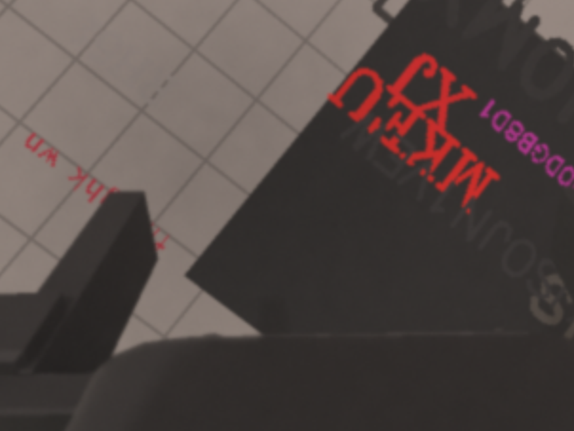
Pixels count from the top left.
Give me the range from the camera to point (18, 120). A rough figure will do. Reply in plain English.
I'd say 211 mm.
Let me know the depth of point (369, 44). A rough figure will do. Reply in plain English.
208 mm.
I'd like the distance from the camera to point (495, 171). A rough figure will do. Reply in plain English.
It's 215 mm away.
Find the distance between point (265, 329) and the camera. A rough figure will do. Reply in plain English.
Somewhere near 223 mm.
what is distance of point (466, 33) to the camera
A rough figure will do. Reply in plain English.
Estimated at 207 mm.
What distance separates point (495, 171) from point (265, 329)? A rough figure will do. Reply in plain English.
Somewhere around 110 mm.
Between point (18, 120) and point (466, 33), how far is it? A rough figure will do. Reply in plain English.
Looks like 173 mm.
